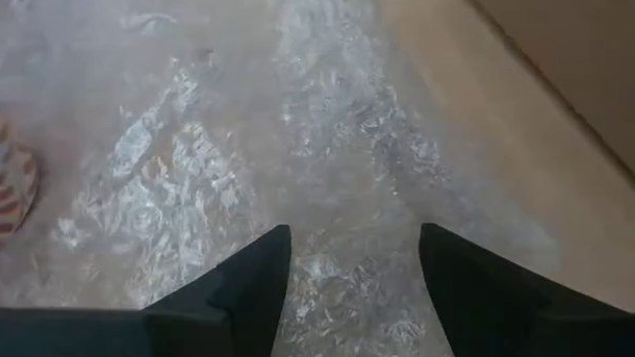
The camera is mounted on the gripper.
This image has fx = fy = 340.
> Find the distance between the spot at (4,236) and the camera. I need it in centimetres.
Approximately 11.2 cm.
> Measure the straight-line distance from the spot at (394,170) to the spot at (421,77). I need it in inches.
Approximately 2.3 in.
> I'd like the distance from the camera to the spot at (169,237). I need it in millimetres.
Approximately 119 mm.
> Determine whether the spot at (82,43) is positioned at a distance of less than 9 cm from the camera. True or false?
False.
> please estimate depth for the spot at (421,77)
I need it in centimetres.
Approximately 16.7 cm.
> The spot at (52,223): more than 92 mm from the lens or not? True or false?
True.
